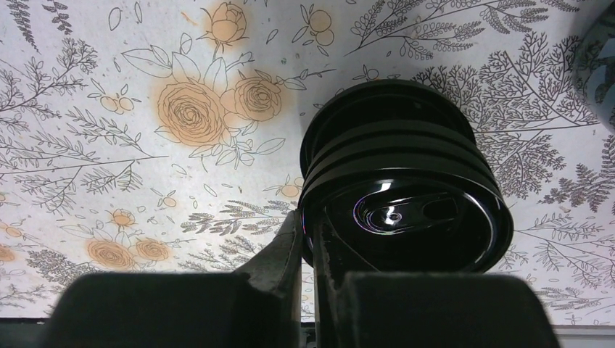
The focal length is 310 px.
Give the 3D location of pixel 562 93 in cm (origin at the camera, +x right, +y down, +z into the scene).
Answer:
(13.1, -4.3, 16.1)

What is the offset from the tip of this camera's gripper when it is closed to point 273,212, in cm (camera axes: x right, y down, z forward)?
(-2.6, 0.6, 7.6)

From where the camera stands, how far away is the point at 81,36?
15.8 cm

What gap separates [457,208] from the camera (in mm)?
130

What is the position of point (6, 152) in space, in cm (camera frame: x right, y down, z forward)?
(-20.3, -1.7, 20.7)

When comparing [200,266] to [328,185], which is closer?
[328,185]

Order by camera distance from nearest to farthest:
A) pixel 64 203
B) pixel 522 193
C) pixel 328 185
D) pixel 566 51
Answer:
pixel 328 185 < pixel 566 51 < pixel 522 193 < pixel 64 203

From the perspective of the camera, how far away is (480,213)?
118mm

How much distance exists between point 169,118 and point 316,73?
0.091 m

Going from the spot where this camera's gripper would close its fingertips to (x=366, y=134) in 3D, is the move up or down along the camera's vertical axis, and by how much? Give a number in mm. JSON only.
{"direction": "up", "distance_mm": 36}

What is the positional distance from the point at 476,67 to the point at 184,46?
0.147 m

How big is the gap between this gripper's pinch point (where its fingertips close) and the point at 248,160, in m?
0.069

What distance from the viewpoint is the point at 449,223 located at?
138mm

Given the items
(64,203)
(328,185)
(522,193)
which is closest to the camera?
(328,185)

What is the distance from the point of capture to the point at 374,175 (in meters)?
0.111

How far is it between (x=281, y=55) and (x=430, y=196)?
0.099 m

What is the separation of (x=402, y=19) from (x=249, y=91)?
84 mm

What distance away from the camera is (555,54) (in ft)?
0.489

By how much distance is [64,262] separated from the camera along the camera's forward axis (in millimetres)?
281

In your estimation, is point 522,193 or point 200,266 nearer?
point 522,193

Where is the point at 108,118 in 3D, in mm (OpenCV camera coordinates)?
(-121, -35, 186)

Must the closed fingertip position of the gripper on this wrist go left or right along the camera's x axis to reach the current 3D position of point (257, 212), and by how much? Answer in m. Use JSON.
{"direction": "left", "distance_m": 0.037}

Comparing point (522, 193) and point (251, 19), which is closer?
point (251, 19)

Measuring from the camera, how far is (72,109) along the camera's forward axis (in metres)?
0.184

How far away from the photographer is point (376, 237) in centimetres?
15.0

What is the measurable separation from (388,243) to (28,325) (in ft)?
1.459

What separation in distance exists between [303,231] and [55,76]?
16.9cm
